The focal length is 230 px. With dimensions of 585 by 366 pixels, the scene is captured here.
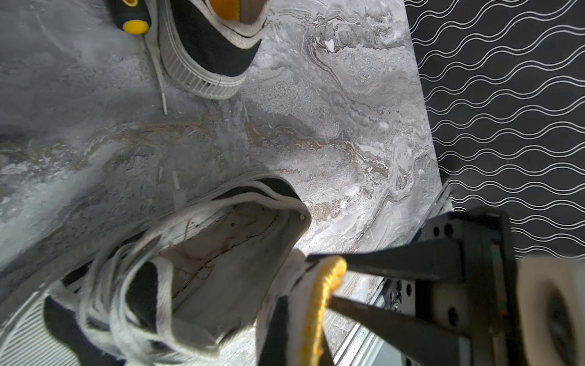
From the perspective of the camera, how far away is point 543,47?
1.298ft

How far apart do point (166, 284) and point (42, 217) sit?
0.400 ft

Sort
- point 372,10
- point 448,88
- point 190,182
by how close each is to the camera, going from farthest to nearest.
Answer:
point 448,88
point 372,10
point 190,182

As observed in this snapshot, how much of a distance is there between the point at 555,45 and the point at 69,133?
26.93 inches

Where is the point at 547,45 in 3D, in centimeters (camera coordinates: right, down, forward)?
(45.1, -22.6, 39.0)

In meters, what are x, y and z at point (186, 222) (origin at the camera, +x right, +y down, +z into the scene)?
(-0.093, 0.033, 0.205)

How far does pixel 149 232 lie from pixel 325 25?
345mm

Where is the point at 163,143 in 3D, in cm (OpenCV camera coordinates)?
(-11.7, -3.4, 21.2)

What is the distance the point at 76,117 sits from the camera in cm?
17.7

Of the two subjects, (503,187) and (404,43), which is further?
(503,187)

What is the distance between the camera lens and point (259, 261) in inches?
8.85

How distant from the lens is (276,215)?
0.255 metres

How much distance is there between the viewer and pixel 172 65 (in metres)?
0.196

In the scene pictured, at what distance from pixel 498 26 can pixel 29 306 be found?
710 mm

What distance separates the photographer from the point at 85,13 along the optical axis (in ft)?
0.589

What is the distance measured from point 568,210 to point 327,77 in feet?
1.881

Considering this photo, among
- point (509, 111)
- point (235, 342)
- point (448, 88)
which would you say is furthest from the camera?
point (448, 88)

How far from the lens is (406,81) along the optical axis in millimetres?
488

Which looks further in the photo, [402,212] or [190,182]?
[402,212]

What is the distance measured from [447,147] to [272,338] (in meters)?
0.662

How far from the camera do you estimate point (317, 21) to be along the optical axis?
33.1 cm

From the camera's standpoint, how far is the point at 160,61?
8.21 inches
